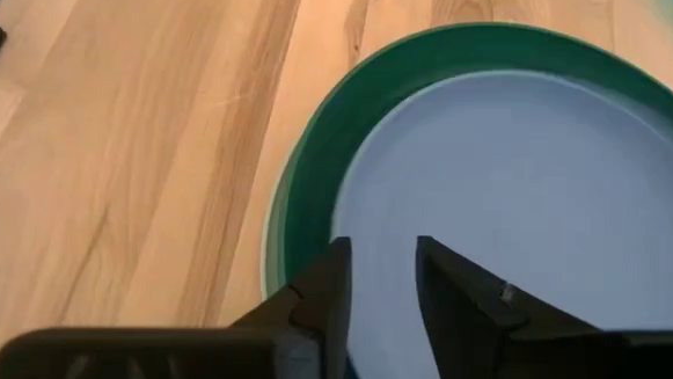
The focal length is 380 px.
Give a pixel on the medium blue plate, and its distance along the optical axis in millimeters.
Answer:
[529, 196], 209 millimeters

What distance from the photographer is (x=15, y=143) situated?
0.695 feet

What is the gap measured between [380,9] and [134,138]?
18.5 cm

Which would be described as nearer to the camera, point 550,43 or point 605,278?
point 605,278

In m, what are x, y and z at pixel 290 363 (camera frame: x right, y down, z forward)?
(-0.005, 0.018, 0.038)

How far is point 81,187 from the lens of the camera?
0.675ft

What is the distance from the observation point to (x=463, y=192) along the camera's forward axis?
206 millimetres

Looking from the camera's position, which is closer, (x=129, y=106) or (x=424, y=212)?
(x=424, y=212)

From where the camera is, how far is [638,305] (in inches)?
7.61

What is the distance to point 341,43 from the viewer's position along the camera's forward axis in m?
0.254

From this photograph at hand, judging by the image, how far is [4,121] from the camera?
216 millimetres

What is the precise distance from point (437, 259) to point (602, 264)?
0.549ft

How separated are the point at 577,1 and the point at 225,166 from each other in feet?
0.969

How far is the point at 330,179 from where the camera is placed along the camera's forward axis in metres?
0.187

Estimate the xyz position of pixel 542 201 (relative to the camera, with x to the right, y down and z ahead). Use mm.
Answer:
(117, 7, 209)

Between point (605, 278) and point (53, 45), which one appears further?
point (53, 45)

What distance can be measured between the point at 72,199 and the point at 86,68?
0.086 metres

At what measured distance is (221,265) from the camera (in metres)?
0.196
